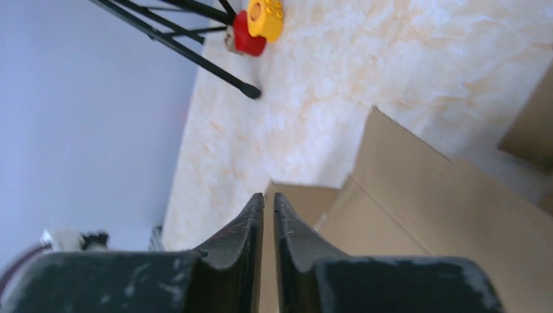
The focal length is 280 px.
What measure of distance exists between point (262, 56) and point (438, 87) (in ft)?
0.865

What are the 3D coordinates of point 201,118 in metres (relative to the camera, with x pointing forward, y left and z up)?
(0.578, 0.155, 0.082)

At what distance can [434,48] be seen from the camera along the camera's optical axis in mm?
220

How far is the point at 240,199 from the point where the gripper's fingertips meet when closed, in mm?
295

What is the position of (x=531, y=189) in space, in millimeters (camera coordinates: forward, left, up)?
(170, -156, -19)

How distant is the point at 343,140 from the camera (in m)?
0.286

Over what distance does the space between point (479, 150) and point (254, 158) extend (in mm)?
281

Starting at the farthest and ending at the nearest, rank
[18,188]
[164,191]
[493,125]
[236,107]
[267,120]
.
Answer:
[164,191] → [18,188] → [236,107] → [267,120] → [493,125]

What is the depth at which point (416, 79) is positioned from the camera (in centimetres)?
23.1

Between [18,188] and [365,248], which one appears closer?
[365,248]

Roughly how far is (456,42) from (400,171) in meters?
0.105

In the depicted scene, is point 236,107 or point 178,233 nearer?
point 236,107

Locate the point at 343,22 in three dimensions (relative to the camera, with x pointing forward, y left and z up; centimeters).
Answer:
(29.5, -7.1, 14.3)

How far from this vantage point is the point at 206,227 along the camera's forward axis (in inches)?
20.80

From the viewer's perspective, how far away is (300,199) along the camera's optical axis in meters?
0.271

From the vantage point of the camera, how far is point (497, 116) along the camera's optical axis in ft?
0.608

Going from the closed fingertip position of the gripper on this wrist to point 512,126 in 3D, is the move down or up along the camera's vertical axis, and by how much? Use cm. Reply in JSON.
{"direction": "up", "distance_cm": 4.0}

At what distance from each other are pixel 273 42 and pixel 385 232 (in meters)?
0.291

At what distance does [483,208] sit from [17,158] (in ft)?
2.430

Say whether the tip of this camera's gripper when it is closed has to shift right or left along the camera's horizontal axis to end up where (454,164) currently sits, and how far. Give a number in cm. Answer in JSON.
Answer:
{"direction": "right", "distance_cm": 12.9}

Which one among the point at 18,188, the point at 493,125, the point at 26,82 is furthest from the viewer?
the point at 18,188

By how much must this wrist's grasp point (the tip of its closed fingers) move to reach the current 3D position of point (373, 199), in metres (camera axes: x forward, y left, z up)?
(0.104, -0.091, -0.017)

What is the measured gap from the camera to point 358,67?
0.278 metres

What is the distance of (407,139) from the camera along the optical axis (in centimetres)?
22.9

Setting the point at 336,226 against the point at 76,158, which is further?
the point at 76,158

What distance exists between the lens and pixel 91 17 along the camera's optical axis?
1.677 feet

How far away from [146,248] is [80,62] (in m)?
0.523
